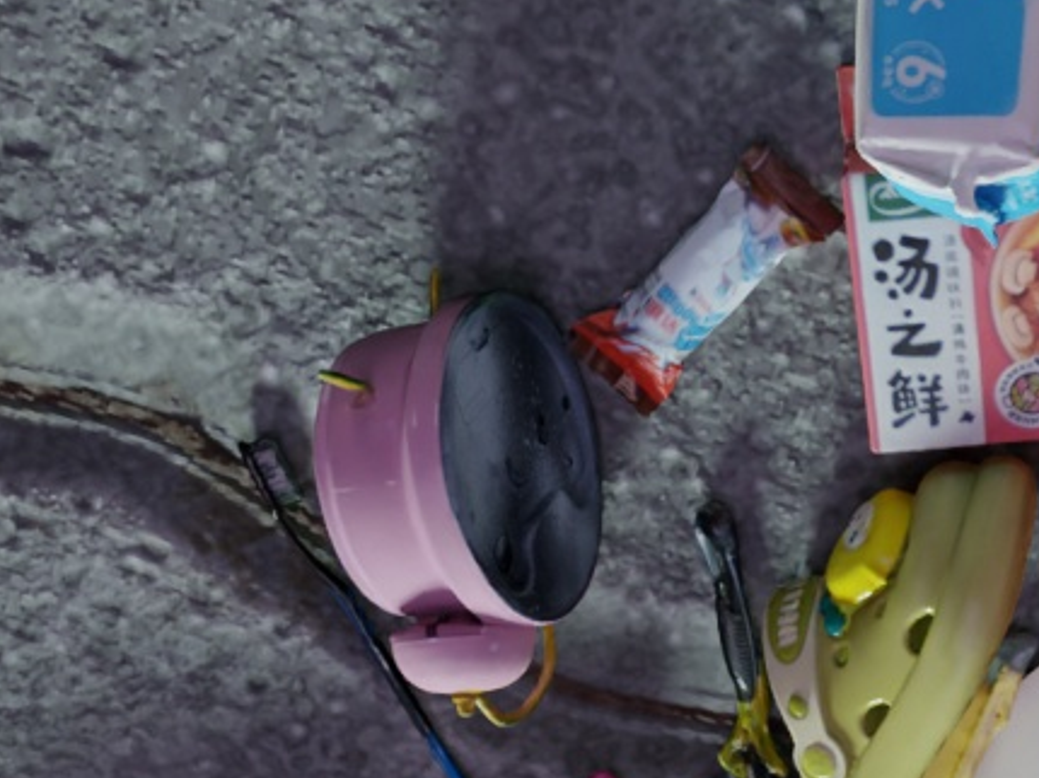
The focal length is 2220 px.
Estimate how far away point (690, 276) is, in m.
0.767
